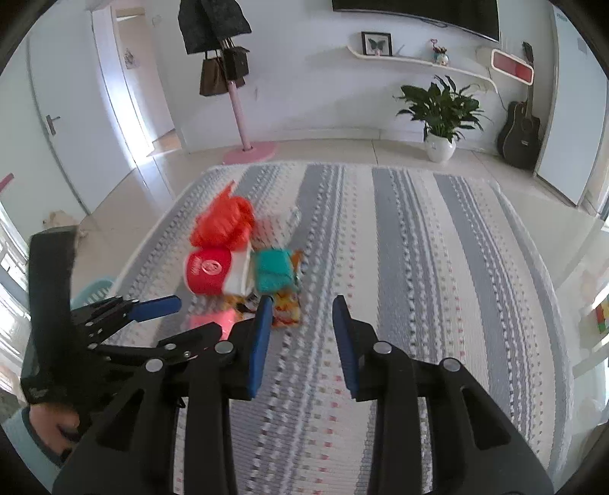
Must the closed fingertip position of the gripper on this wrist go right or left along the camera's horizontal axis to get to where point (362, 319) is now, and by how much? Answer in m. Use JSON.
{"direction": "right", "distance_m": 0.056}

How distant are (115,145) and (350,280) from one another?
2429 mm

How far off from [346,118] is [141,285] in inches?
58.14

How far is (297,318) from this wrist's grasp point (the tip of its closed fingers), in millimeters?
98

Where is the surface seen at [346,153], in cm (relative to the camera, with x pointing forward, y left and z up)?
(129.8, -25.1, 55.5)

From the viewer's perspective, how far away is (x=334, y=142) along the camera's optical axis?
4.654 ft

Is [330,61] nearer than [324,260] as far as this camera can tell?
No

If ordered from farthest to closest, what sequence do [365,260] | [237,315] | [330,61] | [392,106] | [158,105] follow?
[158,105]
[392,106]
[330,61]
[365,260]
[237,315]

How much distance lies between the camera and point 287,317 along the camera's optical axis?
220mm

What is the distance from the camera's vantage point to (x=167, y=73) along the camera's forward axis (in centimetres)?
114.2

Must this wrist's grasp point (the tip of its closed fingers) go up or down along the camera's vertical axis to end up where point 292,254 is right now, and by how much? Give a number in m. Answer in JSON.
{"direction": "up", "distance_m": 0.028}

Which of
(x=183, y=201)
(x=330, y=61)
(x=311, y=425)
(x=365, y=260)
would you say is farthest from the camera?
(x=330, y=61)

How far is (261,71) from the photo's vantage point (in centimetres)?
117.4

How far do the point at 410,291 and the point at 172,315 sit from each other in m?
0.273

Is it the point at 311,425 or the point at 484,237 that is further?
the point at 484,237

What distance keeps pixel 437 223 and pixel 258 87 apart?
1.484 metres

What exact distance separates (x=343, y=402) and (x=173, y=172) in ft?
5.903

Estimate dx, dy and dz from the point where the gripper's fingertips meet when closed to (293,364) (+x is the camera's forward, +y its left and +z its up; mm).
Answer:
(65, 11, -69)

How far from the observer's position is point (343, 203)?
0.338 meters

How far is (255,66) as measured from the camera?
1.150 metres

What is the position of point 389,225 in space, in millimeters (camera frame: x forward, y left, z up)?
(299, -113, 28)

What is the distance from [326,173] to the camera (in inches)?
15.76

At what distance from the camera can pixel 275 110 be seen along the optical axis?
4.512ft

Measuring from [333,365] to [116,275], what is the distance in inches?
44.40

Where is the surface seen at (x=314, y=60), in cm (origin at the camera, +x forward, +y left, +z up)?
(108.2, -6.3, 112.1)

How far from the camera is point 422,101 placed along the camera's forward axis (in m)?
0.959

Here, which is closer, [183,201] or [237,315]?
[237,315]
